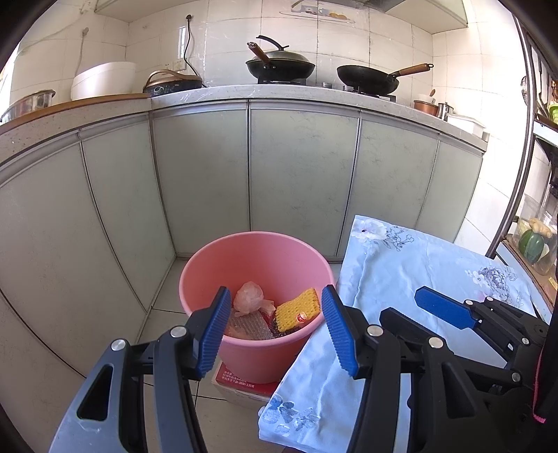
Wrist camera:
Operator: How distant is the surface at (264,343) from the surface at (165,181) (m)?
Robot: 0.793 metres
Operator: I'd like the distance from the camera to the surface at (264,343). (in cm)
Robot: 21.2 centimetres
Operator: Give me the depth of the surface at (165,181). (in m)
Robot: 0.771 metres
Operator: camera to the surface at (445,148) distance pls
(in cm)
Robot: 67.5 centimetres
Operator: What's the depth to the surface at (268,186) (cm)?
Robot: 80.2 centimetres
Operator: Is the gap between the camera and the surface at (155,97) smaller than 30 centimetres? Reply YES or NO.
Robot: NO
